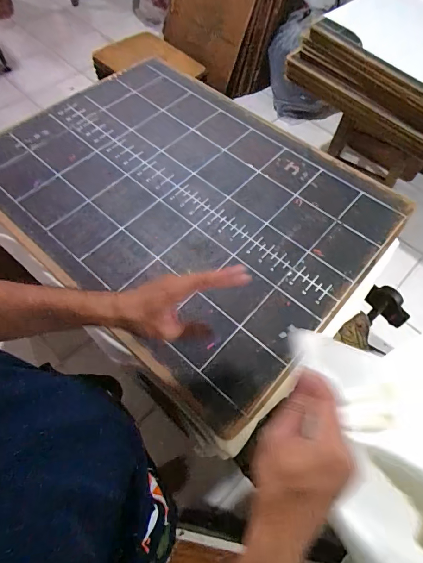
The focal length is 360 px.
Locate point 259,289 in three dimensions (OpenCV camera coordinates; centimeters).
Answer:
(8.5, 1.4, 63.7)

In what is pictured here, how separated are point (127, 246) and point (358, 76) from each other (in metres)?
1.237

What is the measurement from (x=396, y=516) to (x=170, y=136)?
79.0 centimetres

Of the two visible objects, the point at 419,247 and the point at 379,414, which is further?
the point at 419,247

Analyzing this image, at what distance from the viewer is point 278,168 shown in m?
0.777

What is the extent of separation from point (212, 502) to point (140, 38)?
238.5 centimetres

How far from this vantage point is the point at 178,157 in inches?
31.36

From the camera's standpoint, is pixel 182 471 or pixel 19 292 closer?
pixel 19 292

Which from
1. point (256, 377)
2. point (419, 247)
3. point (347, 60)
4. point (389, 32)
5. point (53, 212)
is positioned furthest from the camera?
point (419, 247)

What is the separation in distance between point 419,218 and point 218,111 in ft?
5.738

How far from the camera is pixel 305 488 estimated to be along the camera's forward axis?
286 mm

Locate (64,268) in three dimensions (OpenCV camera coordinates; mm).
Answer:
(-271, -24, 668)

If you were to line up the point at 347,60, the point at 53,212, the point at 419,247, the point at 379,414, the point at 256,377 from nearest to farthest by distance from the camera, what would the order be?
the point at 379,414 < the point at 256,377 < the point at 53,212 < the point at 347,60 < the point at 419,247

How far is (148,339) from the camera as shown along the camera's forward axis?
58.8cm

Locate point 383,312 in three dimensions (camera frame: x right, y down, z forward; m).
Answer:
(0.403, 0.071, 0.834)

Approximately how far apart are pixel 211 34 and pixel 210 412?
2573 millimetres

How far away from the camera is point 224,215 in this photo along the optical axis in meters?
0.710

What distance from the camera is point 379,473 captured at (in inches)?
15.90

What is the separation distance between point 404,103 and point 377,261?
950mm

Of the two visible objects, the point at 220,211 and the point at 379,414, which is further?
the point at 220,211

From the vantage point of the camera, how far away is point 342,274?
650 millimetres

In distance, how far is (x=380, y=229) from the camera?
691mm

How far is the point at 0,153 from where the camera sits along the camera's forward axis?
0.771 m
